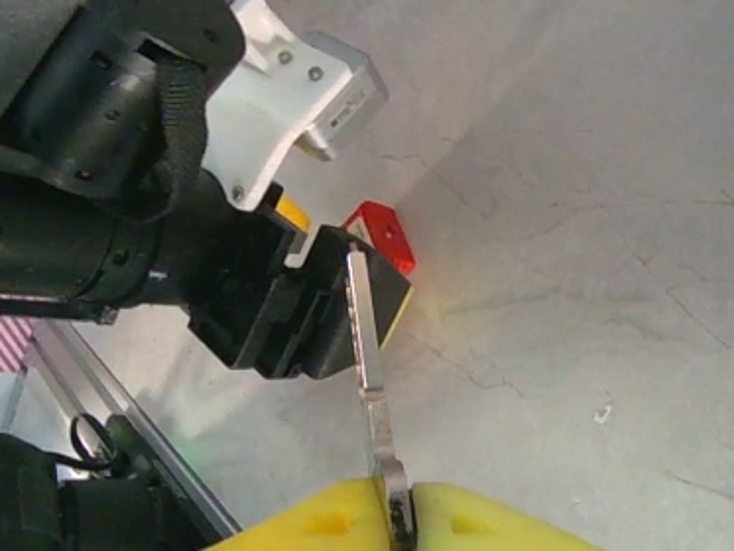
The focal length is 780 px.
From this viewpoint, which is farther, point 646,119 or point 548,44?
point 548,44

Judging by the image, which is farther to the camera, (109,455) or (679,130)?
(109,455)

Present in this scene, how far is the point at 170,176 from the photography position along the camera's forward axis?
23.3 centimetres

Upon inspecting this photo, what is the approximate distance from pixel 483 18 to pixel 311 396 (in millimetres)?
217

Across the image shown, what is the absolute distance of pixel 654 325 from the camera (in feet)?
0.936

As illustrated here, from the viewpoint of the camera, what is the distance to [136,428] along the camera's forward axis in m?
0.563

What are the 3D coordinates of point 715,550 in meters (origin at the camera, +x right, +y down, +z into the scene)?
(0.116, 0.091, 0.257)

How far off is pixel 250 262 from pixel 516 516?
0.225 meters

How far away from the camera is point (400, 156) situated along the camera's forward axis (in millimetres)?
403

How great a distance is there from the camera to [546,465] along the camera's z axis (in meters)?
0.310

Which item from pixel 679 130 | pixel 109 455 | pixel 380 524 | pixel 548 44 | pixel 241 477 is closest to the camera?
pixel 380 524

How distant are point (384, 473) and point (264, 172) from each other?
0.707 feet

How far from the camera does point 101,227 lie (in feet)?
0.831

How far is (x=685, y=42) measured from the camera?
0.292 metres

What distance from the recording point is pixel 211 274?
11.79 inches

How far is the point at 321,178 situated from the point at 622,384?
0.223m

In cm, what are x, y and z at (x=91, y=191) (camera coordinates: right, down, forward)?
(-7.9, -2.4, 22.2)
